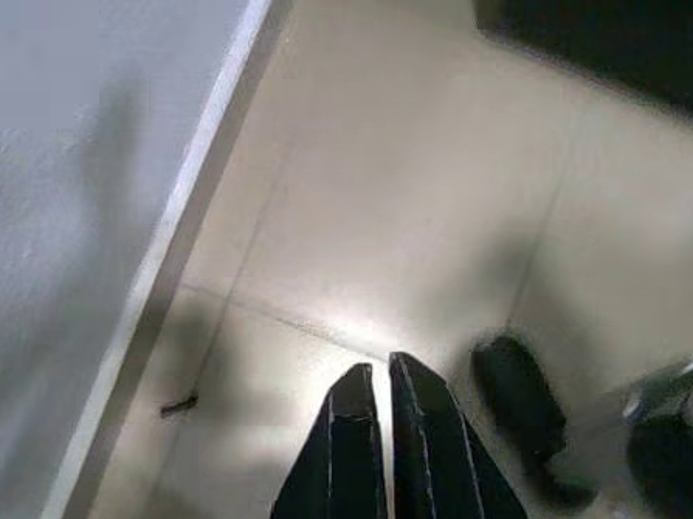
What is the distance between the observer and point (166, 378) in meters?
0.63

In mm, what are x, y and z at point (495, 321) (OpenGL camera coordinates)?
(152, -65, -658)

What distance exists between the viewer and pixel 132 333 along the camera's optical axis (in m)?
0.61

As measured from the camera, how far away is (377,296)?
2.137 ft

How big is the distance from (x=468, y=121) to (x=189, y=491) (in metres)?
0.48

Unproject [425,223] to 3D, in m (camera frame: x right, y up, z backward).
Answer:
(0.081, 0.036, -0.669)

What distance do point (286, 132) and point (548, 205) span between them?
0.29 m

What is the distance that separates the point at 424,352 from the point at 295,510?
0.59 meters

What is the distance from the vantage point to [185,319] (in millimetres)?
644

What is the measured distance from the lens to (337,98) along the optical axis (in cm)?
69.7

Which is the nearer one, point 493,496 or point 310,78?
point 493,496

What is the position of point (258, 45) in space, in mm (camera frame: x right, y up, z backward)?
(-93, 222, -670)

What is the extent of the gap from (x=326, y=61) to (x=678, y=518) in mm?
548

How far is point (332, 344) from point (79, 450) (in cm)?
27.2

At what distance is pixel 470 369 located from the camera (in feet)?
2.15

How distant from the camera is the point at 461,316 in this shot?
25.82 inches

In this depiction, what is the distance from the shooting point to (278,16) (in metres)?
0.68

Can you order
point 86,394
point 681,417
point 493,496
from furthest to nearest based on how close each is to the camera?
1. point 86,394
2. point 681,417
3. point 493,496

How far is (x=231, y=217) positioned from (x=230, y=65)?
0.495 ft

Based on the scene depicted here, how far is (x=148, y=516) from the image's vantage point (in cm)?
59.7

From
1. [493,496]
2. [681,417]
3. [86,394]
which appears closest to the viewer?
[493,496]

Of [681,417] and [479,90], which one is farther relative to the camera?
[479,90]

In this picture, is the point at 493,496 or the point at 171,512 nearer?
the point at 493,496
